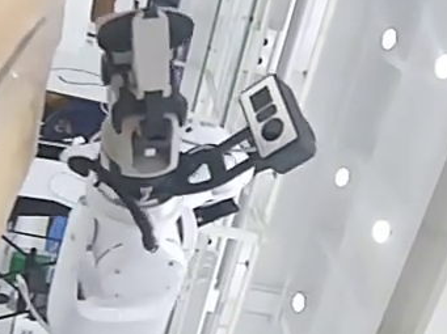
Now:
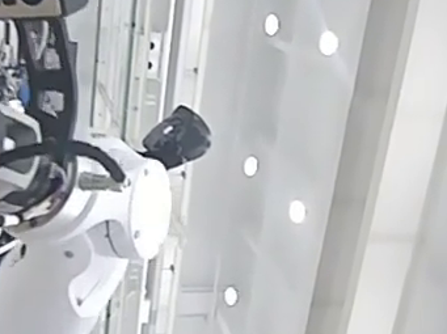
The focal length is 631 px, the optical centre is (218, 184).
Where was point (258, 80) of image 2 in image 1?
[367, 93]
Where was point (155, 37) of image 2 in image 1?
[270, 34]
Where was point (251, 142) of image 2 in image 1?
[346, 153]
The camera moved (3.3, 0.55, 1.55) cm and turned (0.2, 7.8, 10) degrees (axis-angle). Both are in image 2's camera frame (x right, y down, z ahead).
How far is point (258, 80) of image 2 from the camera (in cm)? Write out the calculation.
Same point in image 1: (367, 93)
Lens distortion: small
Without the rotation = (367, 93) rotated by (-0.2, -7.8, -10) degrees = (262, 80)
Shift in x = 262 - 258 = 4 px, too small to triangulate
Depth by eye ~ 699.2 cm
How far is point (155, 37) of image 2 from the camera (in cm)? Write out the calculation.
Same point in image 1: (270, 34)
Lens distortion: small
Without the rotation = (270, 34) rotated by (-0.2, -7.8, -10) degrees = (158, 37)
Shift in x = 158 - 155 = 3 px, too small to triangulate
Depth by eye ~ 678.3 cm
